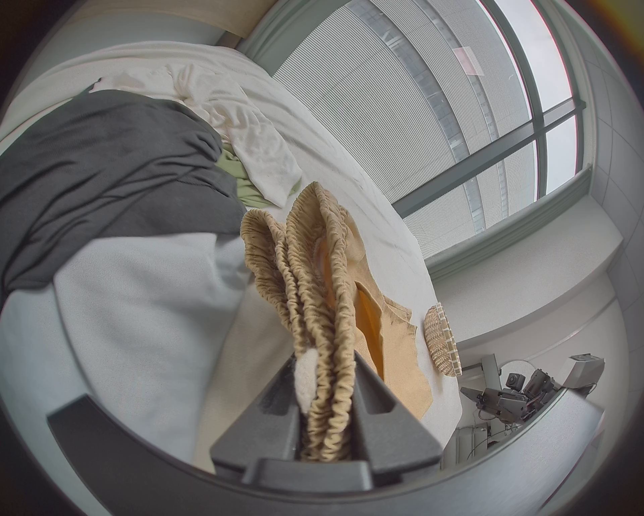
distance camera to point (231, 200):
0.161 m
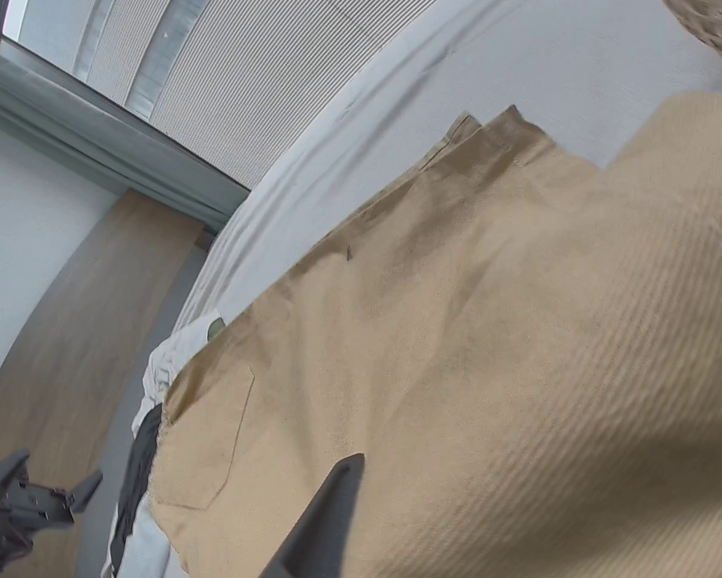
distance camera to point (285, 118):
1.083 m
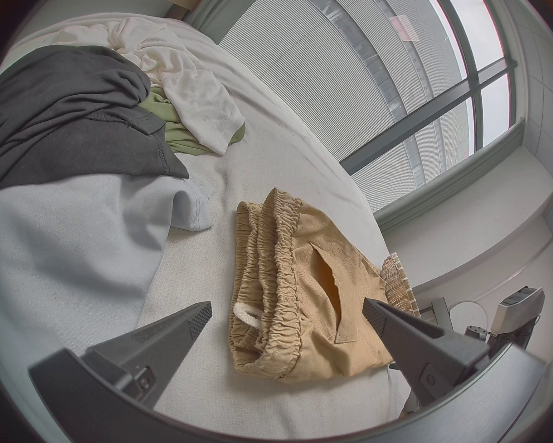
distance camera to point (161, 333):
0.048 m
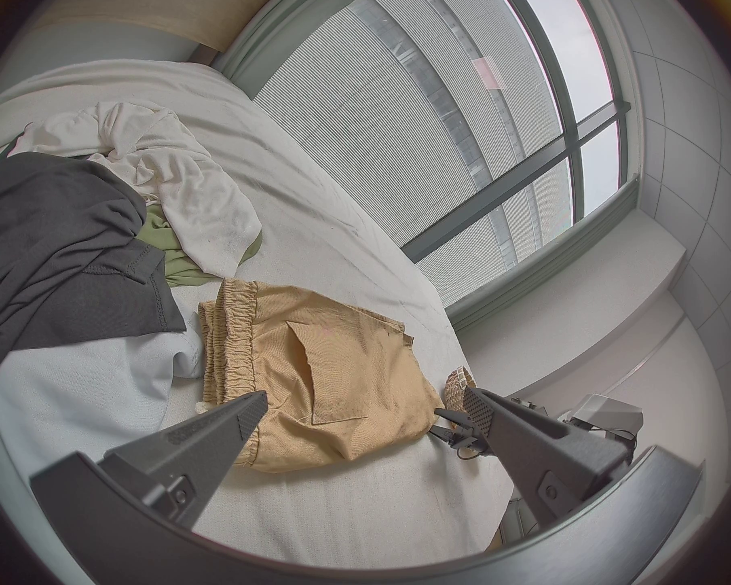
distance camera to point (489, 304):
1.767 m
